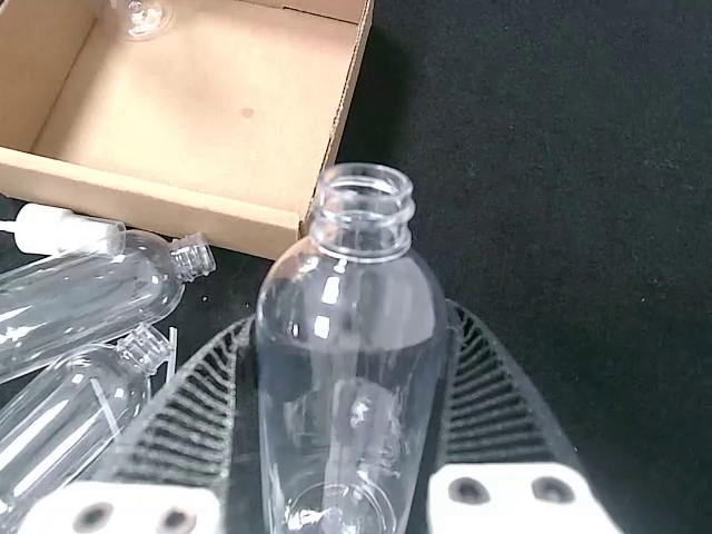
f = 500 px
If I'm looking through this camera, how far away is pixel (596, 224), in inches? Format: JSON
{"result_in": 9.8}
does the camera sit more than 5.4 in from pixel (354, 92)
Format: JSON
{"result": true}
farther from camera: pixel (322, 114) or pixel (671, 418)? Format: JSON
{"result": "pixel (322, 114)"}
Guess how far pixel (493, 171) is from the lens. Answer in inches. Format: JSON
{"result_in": 10.1}
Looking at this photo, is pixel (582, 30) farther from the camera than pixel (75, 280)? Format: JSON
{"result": true}
